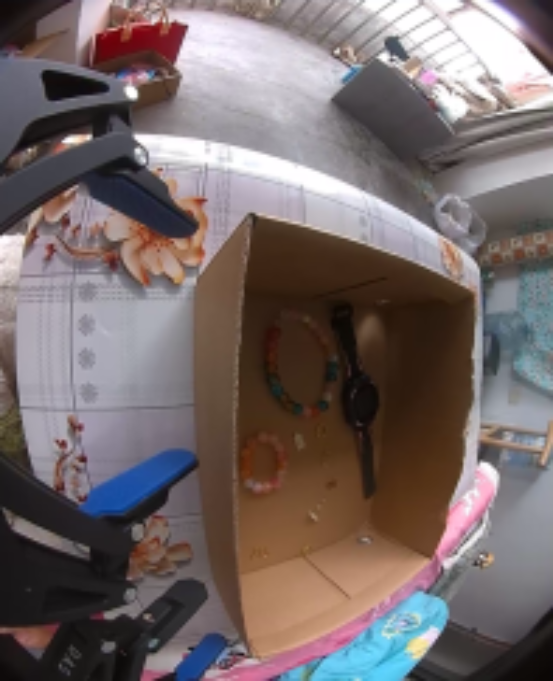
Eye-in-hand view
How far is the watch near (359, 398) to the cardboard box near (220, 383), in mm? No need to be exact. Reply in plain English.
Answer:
Estimated: 175 millimetres.
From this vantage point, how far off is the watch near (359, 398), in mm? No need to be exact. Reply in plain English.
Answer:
237 millimetres or so.
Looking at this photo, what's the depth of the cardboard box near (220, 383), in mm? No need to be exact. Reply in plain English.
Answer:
Looks like 105 millimetres.
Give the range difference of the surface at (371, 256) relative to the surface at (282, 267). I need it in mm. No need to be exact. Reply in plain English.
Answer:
Just about -23 millimetres.
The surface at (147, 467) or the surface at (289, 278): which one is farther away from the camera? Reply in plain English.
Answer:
The surface at (289, 278) is further.
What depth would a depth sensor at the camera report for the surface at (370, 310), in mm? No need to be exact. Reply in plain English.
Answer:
Its depth is about 264 millimetres.
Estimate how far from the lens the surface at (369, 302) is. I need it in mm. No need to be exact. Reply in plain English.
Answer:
It's roughly 244 millimetres from the lens.
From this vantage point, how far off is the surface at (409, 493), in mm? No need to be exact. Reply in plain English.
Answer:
About 224 millimetres.
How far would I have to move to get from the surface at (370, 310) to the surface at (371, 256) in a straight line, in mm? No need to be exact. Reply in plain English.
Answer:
I get 152 millimetres.
